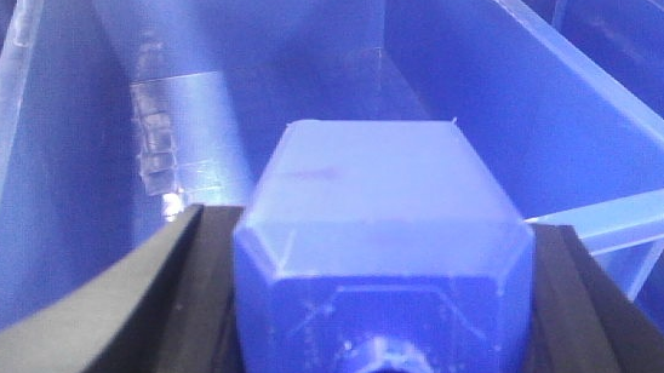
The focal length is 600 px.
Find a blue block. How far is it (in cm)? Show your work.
Position in the image: (385, 246)
Opposite edges: (235, 283), (530, 283)
Apparent span = 530 - 235 = 295 px
Real span ≈ 4.2 cm
Distance from the camera = focal length * real span / apparent span = 600 * 4.2 / 295 = 8.5 cm
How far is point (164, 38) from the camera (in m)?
0.628
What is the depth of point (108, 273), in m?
0.088
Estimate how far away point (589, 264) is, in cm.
10.0
